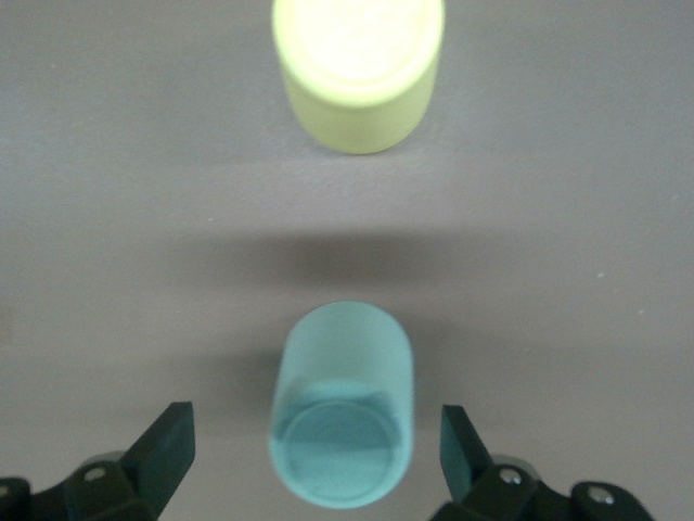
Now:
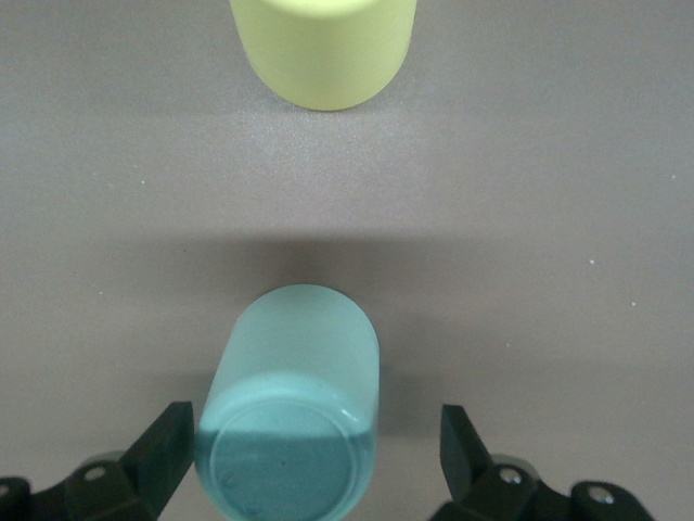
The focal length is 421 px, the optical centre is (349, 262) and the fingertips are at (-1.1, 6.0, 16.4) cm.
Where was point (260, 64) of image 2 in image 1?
[307, 123]
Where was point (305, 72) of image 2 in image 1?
[345, 134]
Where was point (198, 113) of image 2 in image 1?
[255, 161]
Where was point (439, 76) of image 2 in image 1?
[457, 120]
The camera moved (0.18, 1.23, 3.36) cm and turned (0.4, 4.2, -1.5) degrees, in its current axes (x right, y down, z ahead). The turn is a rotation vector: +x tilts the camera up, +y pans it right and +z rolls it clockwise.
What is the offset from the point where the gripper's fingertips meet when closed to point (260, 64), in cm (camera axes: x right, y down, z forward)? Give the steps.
Same point in image 1: (307, 123)
Lens distortion: small
Corrected for the turn = (307, 123) rotated by (-0.4, -4.2, 1.5) degrees = (279, 123)
Parallax in y = 123 - 64 = 59 px
Pixels from centre = 123 - 262 = -139 px
Depth = (focal length · move down - pixels from centre · move ahead) / parallax = (421 · 1.23 - (-139) · 3.36) / 59 = (517.83 - (-467.04)) / 59 = 984.87 / 59 = 16.7 cm
Right of the camera = (x - centre x) · depth / focal length = (260 - 349) · 16.7 / 421 = -3.5 cm
Down from the camera = (y - centre y) · depth / focal length = (64 - 262) · 16.7 / 421 = -7.9 cm
Offset = (right, down, depth) - fingertips = (-3.5, -7.9, 16.7) - (-1.1, 6.0, 16.4) = (-2.4, -13.9, 0.3) cm
Would closing now pinch that exact spot? no
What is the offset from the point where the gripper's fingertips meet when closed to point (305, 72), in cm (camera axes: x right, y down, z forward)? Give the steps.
Same point in image 1: (345, 134)
Lens distortion: small
Corrected for the turn = (345, 134) rotated by (-0.4, -4.2, 1.5) degrees = (317, 136)
Parallax in y = 136 - 72 = 64 px
Pixels from centre = 136 - 262 = -126 px
Depth = (focal length · move down - pixels from centre · move ahead) / parallax = (421 · 1.23 - (-126) · 3.36) / 64 = (517.83 - (-423.36)) / 64 = 941.19 / 64 = 14.7 cm
Right of the camera = (x - centre x) · depth / focal length = (305 - 349) · 14.7 / 421 = -1.5 cm
Down from the camera = (y - centre y) · depth / focal length = (72 - 262) · 14.7 / 421 = -6.6 cm
Offset = (right, down, depth) - fingertips = (-1.5, -6.6, 14.7) - (-1.1, 6.0, 16.4) = (-0.4, -12.6, -1.7) cm
Would closing now pinch that exact spot? no
